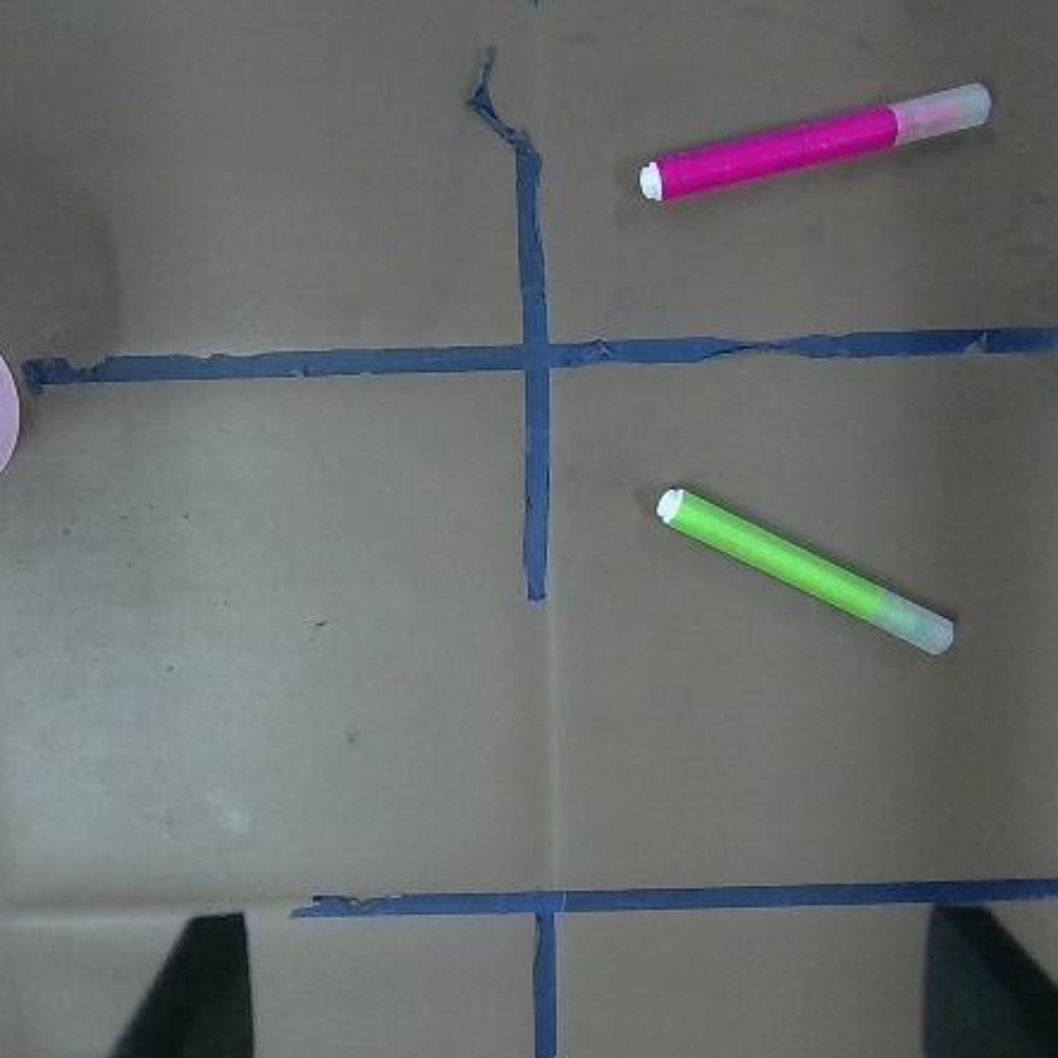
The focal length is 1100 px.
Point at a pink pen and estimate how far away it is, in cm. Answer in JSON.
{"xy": [884, 127], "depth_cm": 42.0}
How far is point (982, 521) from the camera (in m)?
0.459
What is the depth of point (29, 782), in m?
0.481
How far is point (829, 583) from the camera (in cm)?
45.2
